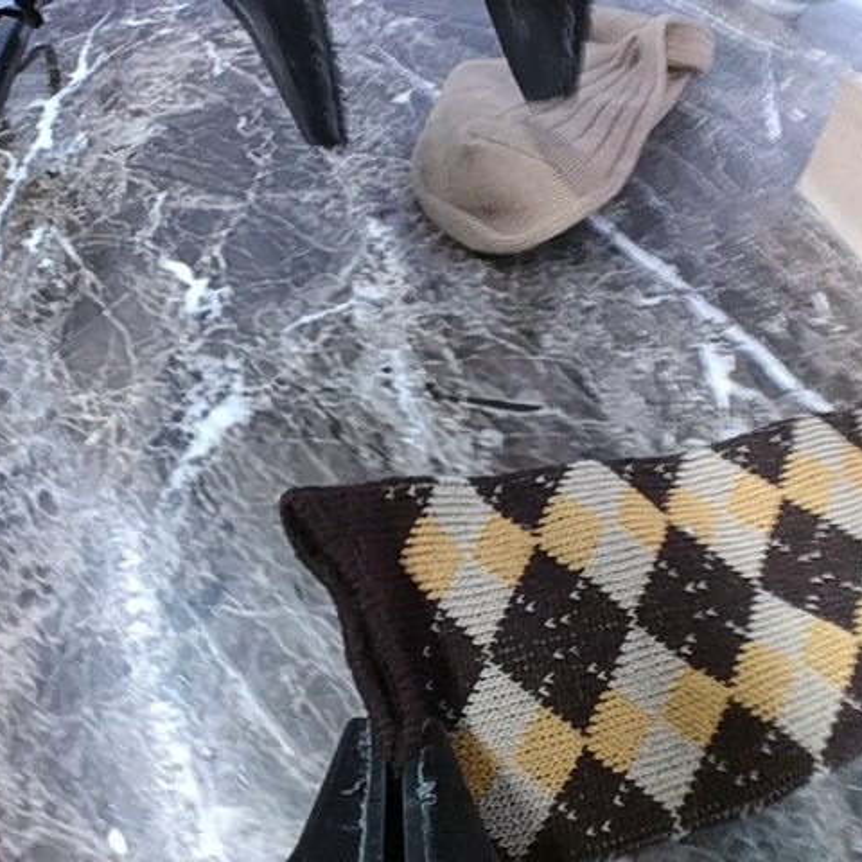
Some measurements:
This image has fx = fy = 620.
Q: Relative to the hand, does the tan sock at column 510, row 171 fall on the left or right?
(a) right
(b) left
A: a
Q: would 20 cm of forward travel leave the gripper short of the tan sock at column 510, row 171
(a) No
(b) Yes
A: a
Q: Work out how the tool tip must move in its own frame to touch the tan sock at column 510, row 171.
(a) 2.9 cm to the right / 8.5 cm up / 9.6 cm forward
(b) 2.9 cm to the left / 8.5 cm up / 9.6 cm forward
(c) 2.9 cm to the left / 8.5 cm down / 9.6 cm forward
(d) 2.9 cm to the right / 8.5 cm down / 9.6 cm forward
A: a
